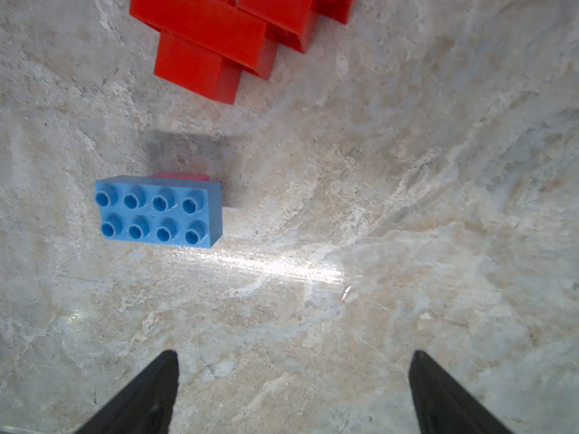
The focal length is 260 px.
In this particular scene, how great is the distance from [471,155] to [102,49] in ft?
0.751

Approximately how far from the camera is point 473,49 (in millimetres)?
135

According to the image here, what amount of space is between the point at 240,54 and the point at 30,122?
0.532 feet

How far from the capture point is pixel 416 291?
0.581 ft

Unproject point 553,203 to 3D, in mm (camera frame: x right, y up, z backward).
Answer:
(159, 8, -149)

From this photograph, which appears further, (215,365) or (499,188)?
(215,365)

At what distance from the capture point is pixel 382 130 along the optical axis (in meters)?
0.152

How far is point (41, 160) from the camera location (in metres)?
0.188

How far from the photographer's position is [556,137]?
14.0 centimetres

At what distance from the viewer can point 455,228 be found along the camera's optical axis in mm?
162

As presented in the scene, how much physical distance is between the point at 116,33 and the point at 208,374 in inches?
9.44

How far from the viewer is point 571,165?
14.2cm

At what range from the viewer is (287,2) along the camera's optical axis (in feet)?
0.375

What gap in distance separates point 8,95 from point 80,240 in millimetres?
99

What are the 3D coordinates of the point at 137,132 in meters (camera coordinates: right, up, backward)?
(-0.098, 0.051, -0.173)

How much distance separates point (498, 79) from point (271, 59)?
0.124 meters

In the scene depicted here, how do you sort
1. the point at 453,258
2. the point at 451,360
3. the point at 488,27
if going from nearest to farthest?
1. the point at 488,27
2. the point at 453,258
3. the point at 451,360

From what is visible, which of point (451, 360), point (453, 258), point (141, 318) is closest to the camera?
point (453, 258)

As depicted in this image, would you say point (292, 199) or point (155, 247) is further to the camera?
point (155, 247)

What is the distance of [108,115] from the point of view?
172mm

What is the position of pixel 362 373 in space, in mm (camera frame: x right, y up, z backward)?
(58, -116, -203)

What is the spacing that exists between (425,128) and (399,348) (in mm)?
148

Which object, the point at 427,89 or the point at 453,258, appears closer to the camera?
the point at 427,89
